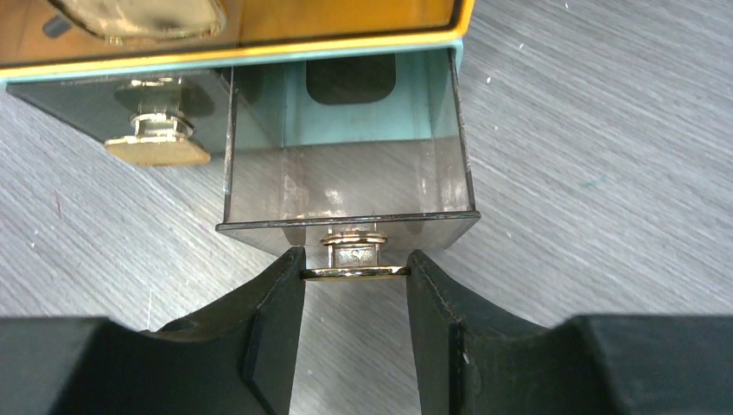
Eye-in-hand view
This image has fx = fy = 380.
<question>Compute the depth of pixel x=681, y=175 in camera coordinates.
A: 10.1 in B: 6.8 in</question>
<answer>B</answer>
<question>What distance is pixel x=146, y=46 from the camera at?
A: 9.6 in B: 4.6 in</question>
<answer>B</answer>
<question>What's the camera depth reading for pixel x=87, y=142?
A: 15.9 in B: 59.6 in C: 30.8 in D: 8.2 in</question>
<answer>D</answer>
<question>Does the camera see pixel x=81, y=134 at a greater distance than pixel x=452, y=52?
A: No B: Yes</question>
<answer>B</answer>
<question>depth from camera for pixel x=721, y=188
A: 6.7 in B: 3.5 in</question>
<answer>A</answer>
